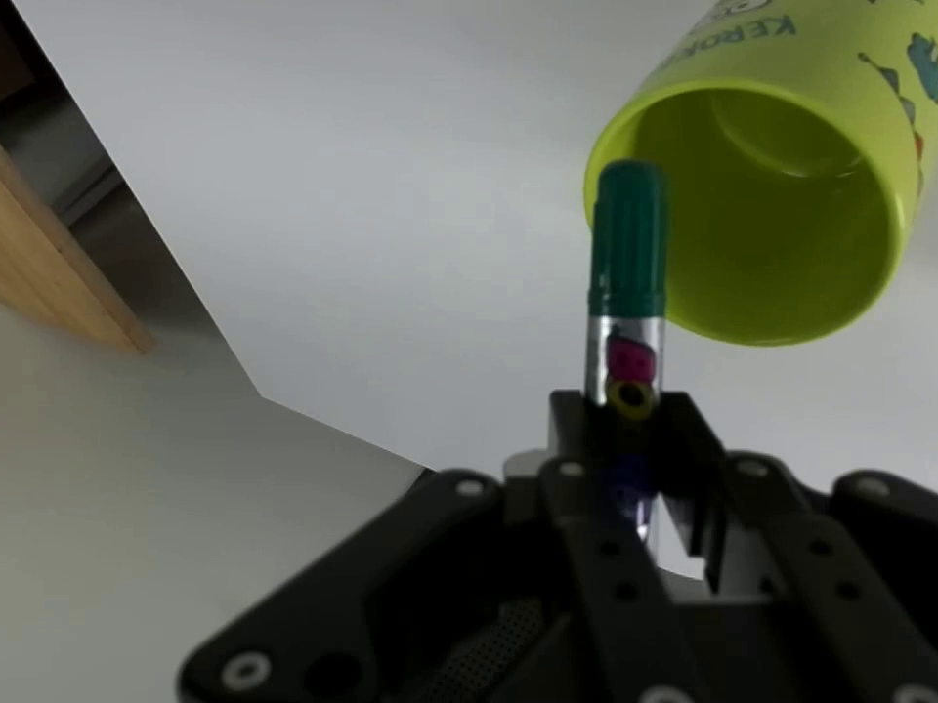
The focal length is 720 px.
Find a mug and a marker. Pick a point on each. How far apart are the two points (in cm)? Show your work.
Mug: at (760, 234), depth ≈ 25.2 cm
Marker: at (627, 244), depth ≈ 15.7 cm
Offset in the image plane ≈ 6.7 cm
Depth offset = 25.2 − 15.7 = 9.5 cm
Straight-line distance = √(offset in the image plane² + depth offset²) = √(6.7² + 9.5²) = 11.6 cm
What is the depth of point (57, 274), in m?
1.114
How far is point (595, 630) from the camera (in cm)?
8.0
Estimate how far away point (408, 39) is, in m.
0.334
